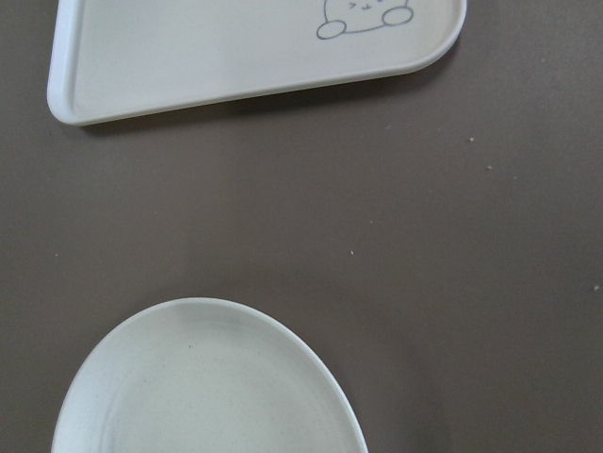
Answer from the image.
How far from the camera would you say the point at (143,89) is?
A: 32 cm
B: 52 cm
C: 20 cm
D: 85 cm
A
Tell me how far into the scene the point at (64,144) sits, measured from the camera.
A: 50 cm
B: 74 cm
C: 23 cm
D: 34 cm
D
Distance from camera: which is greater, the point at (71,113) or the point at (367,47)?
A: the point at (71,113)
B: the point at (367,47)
A
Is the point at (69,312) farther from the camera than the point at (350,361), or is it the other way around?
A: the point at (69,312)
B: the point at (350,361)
A
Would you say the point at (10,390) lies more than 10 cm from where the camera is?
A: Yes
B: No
A
